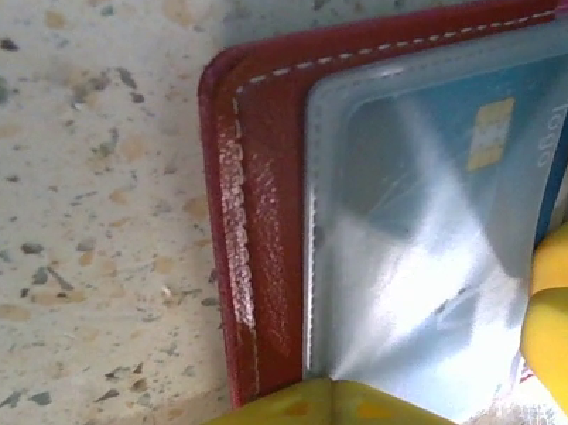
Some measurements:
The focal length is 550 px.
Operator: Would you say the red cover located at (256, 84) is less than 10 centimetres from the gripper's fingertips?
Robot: yes
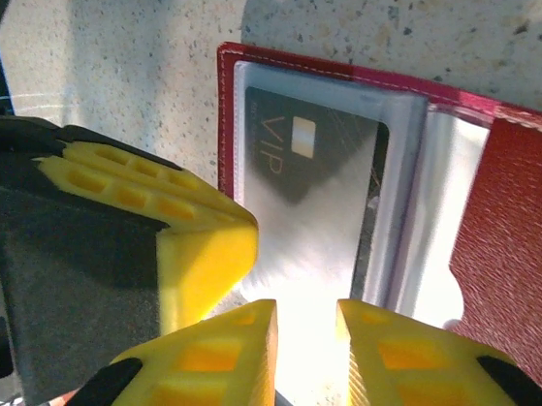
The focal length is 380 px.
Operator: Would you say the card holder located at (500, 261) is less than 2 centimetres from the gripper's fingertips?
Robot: no
